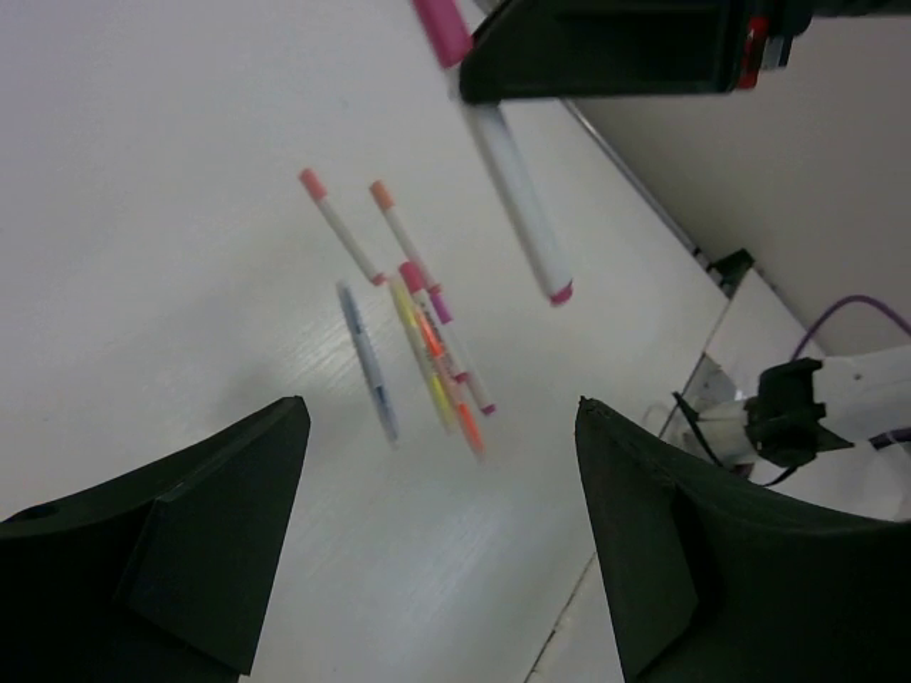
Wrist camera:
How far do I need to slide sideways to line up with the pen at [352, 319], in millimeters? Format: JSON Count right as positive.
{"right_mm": -84}
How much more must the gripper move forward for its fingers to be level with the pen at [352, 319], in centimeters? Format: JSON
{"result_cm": 24}
